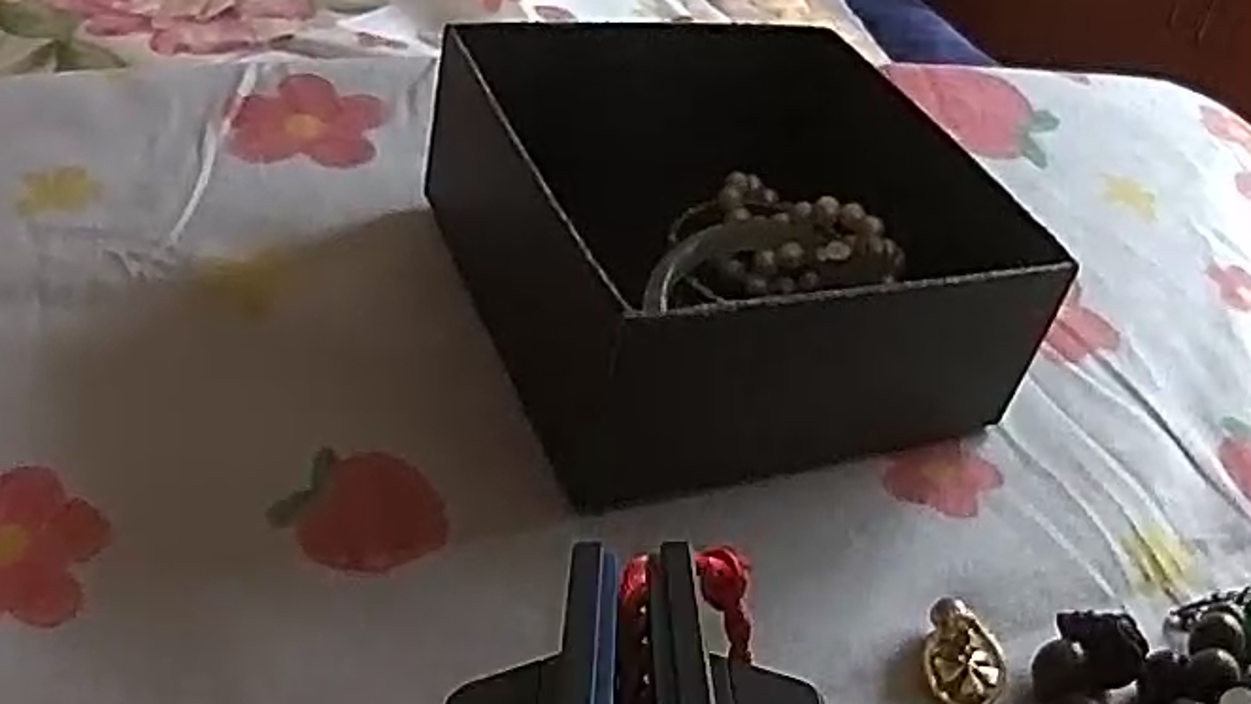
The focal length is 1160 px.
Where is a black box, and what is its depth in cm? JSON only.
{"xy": [576, 142], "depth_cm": 33.4}
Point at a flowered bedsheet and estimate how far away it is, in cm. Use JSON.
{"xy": [42, 474], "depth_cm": 22.9}
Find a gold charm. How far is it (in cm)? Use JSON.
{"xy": [965, 670], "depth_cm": 23.1}
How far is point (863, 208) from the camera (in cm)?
34.2
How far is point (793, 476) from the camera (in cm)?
27.7
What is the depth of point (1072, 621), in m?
0.236
